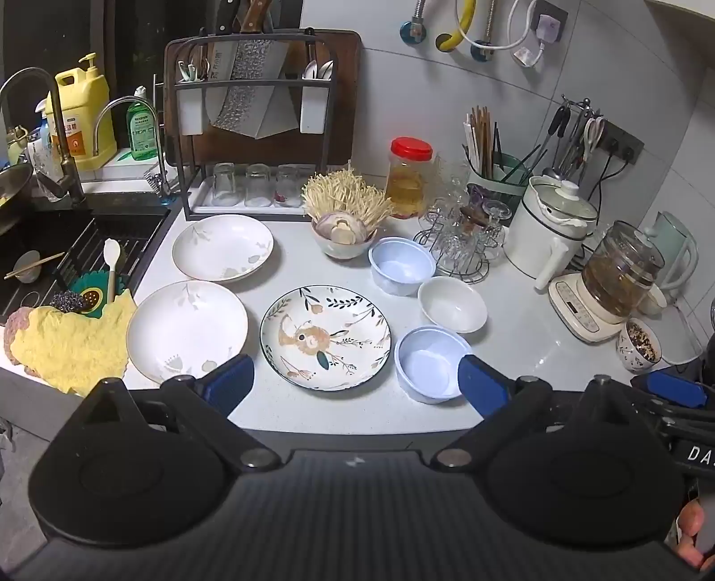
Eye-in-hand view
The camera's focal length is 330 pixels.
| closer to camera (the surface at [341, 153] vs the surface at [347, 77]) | surface at [347, 77] |
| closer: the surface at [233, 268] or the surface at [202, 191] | surface at [233, 268] |
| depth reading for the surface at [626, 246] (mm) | 484 |
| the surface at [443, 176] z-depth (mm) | 711 |
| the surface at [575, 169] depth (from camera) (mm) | 667 |
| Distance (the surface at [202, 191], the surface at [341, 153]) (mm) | 330 |
